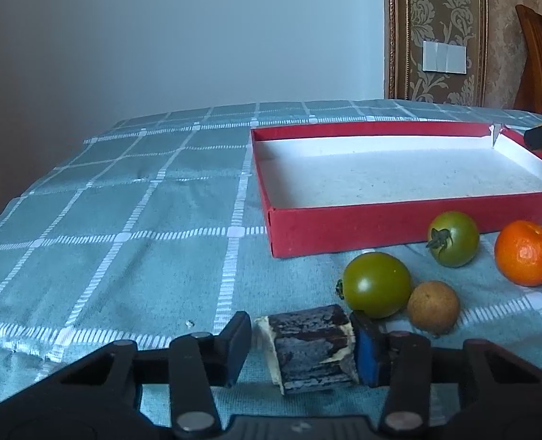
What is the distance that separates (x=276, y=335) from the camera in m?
0.127

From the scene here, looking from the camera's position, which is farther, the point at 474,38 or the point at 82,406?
the point at 474,38

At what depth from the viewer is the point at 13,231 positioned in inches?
11.43

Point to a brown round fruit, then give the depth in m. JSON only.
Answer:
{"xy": [433, 308], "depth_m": 0.150}

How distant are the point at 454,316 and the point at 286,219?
4.24 inches

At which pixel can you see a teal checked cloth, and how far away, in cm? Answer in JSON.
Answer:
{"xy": [120, 227], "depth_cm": 27.5}

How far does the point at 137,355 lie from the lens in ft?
0.294

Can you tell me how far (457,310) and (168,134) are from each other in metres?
0.485

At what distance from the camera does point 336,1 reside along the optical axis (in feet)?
2.647

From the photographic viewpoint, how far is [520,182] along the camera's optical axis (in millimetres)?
308

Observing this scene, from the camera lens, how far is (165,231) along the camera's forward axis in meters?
0.266

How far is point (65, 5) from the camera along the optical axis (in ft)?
2.102

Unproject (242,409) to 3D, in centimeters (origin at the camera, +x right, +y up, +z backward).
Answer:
(-1.3, -7.6, -12.9)

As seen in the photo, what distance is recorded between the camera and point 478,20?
846 millimetres

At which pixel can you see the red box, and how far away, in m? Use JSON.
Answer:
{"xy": [325, 232], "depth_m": 0.213}

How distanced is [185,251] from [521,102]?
1347 mm

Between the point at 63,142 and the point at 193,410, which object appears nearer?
the point at 193,410

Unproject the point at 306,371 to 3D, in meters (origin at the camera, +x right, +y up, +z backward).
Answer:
(0.013, -0.057, -0.124)

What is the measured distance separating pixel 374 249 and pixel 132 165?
1.033ft

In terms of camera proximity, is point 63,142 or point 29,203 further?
point 63,142
